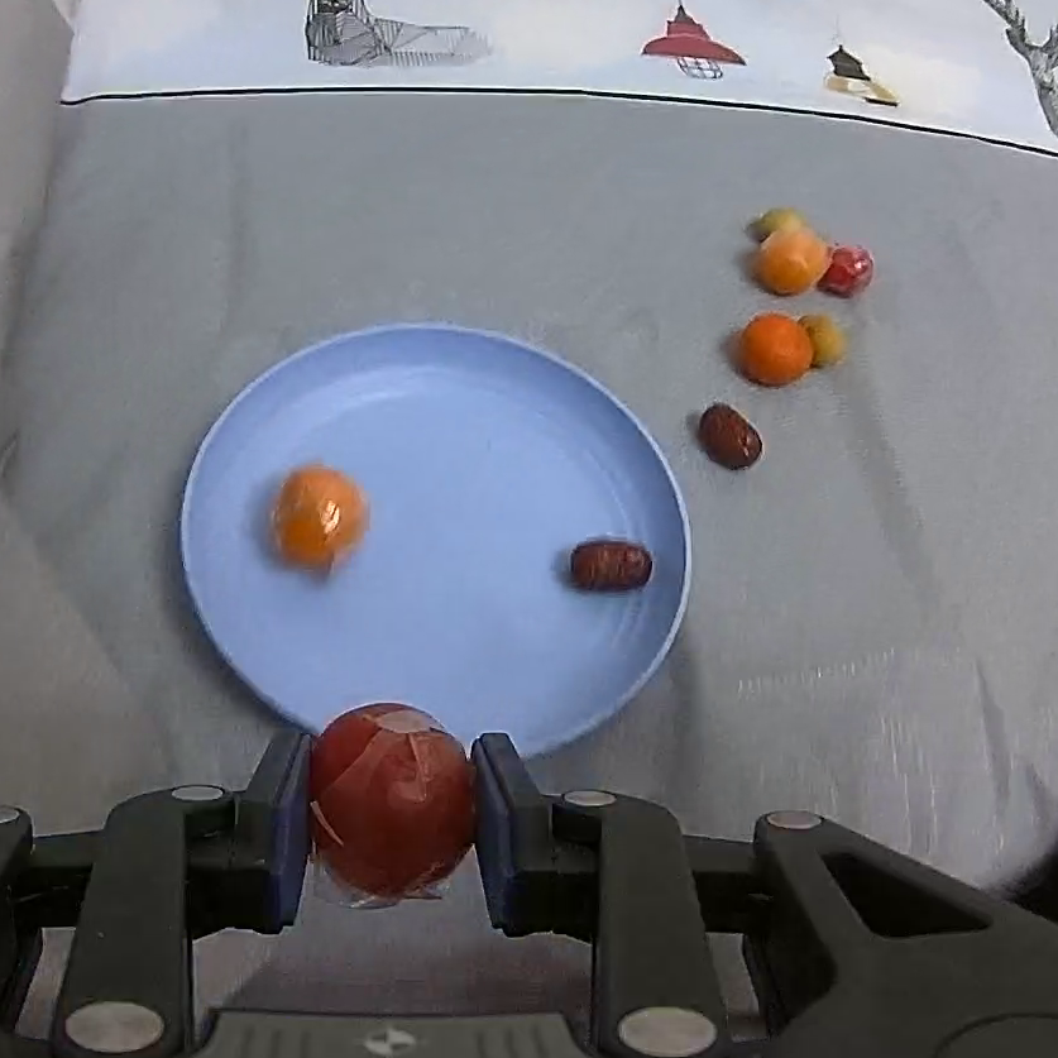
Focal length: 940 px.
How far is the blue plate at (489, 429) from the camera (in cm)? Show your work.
True span ≈ 20.3 cm
Edges: (181, 505), (691, 565)
Span in the image = √((691 − 181)² + (565 − 505)²) = 514 px
Distance = focal length × true span ÷ span in the image = 940 × 20.3 ÷ 514 = 37.1 cm
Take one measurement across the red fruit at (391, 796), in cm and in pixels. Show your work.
True span ≈ 3.1 cm
Edges: (387, 702), (397, 902)
Span in the image = √((397 − 387)² + (902 − 702)²) = 200 px
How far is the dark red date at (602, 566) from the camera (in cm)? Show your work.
True span ≈ 3.6 cm
Edges: (564, 566), (654, 566)
Span in the image = 654 − 564 = 90 px
Distance = focal length × true span ÷ span in the image = 940 × 3.6 ÷ 90 = 37.6 cm
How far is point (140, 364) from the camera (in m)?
0.427
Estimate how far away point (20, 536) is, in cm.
36.2
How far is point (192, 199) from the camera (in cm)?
48.9
